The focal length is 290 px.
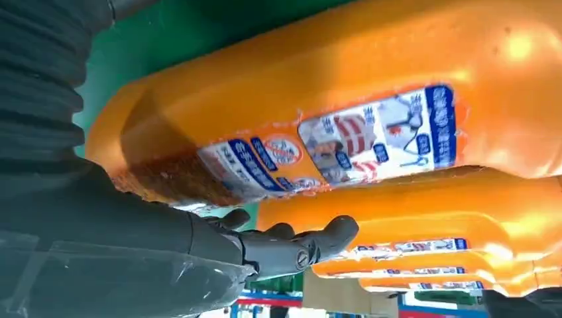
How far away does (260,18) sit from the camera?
124mm

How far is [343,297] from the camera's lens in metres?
0.785

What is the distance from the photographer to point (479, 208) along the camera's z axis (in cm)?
20.3

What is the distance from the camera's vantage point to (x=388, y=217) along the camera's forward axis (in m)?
0.232
